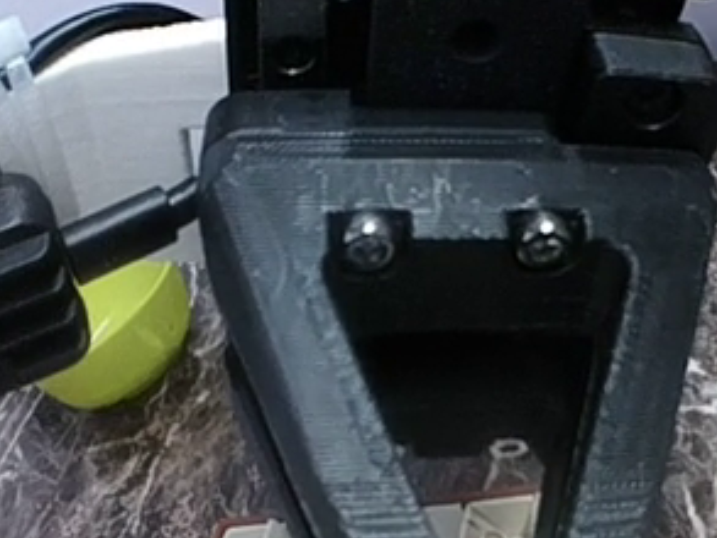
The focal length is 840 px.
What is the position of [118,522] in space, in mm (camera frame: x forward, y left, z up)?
(376, 116, -116)

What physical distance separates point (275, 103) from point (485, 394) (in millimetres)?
50

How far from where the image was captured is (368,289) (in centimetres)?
10.5

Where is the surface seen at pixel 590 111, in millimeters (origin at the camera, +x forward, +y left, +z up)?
(104, -29, 21)

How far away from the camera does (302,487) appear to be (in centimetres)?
9.2

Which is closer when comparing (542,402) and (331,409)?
(331,409)

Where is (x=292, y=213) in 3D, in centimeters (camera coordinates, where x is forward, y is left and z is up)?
(10.2, 0.8, 0.7)

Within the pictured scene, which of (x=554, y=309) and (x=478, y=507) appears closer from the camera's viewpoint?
(x=554, y=309)

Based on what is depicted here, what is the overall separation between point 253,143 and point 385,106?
18mm

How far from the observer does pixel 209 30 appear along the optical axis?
124 millimetres

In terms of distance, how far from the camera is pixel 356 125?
0.109 m

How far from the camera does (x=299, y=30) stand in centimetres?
10.7

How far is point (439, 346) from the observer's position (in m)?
0.116

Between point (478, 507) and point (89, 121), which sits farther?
point (478, 507)

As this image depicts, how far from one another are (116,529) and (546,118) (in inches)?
12.88

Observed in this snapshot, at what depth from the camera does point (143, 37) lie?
126mm

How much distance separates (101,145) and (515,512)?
0.181 meters

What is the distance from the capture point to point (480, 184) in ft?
0.345

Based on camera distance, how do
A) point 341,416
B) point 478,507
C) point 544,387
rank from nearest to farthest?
point 341,416 → point 544,387 → point 478,507

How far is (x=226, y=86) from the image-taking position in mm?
125

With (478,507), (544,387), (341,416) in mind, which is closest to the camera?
(341,416)

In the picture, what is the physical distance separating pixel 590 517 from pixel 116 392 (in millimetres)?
382
